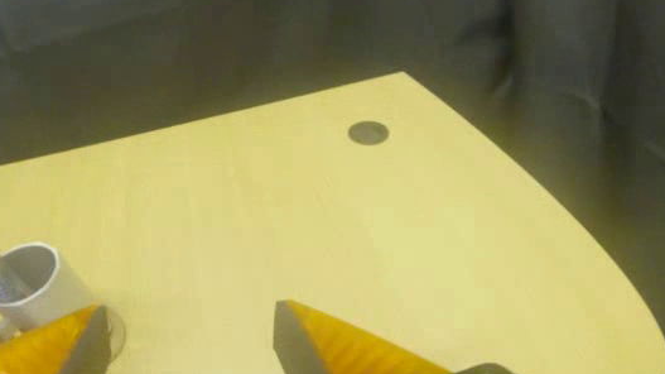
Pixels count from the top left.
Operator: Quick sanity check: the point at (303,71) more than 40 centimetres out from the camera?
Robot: Yes
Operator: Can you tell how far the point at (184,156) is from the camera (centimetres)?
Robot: 54.0 centimetres
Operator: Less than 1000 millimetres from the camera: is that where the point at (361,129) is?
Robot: Yes
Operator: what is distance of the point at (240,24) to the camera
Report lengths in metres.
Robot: 0.572 metres
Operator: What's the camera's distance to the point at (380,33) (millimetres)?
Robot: 665 millimetres
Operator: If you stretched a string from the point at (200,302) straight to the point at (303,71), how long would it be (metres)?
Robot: 0.473 metres
